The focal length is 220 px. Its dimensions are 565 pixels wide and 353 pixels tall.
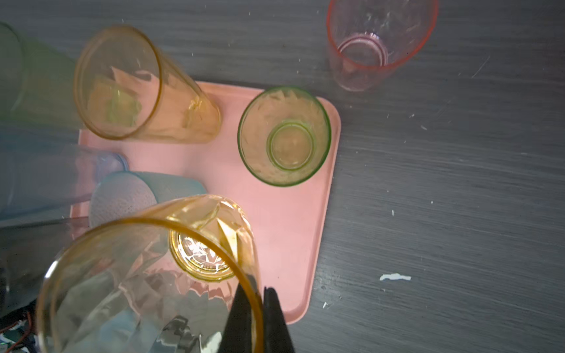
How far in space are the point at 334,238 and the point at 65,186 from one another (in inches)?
12.42

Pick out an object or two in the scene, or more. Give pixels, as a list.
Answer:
- pink glass [380, 28]
- amber glass [128, 280]

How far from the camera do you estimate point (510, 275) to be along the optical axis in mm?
261

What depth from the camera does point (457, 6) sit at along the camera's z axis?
259mm

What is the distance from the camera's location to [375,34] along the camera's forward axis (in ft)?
0.884

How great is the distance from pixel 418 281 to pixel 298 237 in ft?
0.479

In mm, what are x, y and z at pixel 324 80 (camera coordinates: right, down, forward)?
(51, -114, 280)

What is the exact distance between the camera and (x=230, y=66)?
29.5cm

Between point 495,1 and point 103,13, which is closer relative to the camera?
point 495,1

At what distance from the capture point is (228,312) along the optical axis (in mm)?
134

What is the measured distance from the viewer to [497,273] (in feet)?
0.862

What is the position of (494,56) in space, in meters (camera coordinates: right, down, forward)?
(0.229, -0.122, 0.256)

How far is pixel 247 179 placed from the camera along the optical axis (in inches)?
11.60

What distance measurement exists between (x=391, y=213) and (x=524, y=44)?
0.215 meters

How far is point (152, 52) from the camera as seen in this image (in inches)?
6.22

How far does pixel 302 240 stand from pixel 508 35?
1.017ft

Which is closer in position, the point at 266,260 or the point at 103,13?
the point at 266,260
